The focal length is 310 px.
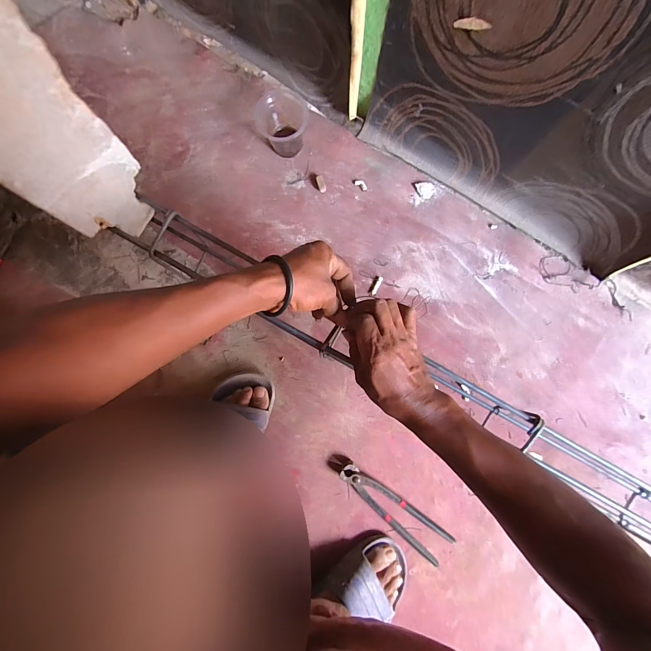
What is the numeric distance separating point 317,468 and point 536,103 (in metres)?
0.62

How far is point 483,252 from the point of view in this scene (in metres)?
0.59

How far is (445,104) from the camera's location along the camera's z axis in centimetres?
48.1

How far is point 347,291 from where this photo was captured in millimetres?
368

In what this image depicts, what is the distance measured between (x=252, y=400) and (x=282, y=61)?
0.63 metres

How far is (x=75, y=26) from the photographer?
633 mm

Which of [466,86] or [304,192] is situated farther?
[304,192]

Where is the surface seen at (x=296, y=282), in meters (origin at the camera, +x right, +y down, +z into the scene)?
(-0.027, -0.041, 0.296)

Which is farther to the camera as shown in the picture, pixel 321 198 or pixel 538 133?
pixel 321 198

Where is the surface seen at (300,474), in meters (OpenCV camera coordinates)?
(-0.041, 0.251, 0.528)

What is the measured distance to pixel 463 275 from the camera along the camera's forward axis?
586 mm

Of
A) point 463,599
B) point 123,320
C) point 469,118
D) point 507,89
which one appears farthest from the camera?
point 463,599

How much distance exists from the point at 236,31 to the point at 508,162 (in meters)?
0.56

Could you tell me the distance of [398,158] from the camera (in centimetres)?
59.6

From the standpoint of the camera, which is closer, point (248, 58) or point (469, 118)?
point (469, 118)

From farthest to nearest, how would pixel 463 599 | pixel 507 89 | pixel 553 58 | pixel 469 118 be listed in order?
pixel 463 599
pixel 469 118
pixel 507 89
pixel 553 58

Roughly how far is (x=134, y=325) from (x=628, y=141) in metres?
0.58

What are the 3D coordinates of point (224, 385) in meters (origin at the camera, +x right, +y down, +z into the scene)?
(-0.174, 0.104, 0.539)

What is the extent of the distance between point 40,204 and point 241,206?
1.096 feet

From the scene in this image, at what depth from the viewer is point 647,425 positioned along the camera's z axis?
22.27 inches

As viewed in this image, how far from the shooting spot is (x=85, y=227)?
354mm

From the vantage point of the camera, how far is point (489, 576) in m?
0.53

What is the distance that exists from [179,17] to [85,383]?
80.6cm
